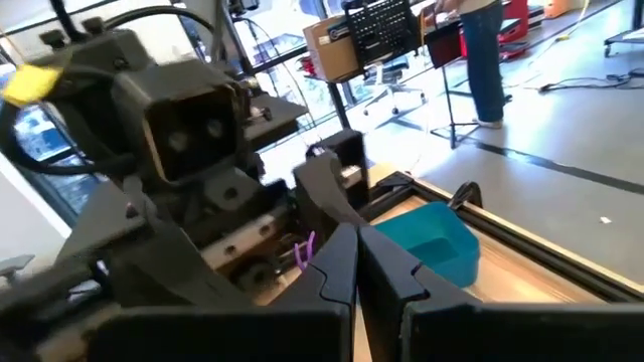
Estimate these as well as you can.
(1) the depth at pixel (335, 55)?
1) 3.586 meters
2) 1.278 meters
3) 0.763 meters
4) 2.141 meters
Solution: 4)
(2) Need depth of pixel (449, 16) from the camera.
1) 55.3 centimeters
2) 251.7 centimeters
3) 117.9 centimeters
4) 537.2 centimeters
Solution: 2)
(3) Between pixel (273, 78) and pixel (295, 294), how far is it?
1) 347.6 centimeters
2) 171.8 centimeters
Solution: 1)
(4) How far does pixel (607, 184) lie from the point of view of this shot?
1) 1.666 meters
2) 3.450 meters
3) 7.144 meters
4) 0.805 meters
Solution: 1)
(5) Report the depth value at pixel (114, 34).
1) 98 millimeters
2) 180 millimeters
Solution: 2)
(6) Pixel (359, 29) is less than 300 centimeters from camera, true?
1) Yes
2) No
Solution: 1)
